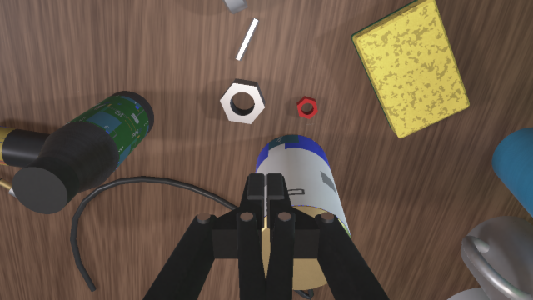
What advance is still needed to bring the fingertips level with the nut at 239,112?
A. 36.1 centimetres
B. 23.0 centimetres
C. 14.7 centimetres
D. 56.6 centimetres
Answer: C
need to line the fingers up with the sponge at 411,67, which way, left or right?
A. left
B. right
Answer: B
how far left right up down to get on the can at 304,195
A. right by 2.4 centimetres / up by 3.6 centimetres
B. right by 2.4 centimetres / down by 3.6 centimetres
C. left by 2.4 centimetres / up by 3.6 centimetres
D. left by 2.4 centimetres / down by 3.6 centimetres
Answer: B
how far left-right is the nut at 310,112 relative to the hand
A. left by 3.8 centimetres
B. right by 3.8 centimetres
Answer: B
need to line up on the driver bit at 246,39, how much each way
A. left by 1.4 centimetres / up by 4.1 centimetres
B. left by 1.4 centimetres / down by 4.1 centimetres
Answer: A
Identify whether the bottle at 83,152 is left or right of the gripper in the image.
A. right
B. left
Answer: B
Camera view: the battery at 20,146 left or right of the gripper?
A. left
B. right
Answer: A
